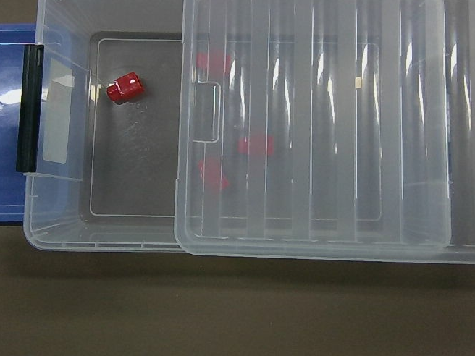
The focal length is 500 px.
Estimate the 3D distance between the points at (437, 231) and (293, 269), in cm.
26.2
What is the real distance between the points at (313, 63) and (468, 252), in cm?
32.2
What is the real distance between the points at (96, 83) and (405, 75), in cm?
51.1
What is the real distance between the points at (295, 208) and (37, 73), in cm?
40.2
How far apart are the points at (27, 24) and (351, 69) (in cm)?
55.0
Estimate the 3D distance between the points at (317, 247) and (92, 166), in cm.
41.1
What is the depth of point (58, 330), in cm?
81.9
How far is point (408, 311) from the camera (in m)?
0.819
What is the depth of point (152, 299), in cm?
82.7
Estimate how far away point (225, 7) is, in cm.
69.9
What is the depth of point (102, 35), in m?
0.879
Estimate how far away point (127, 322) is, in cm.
81.8
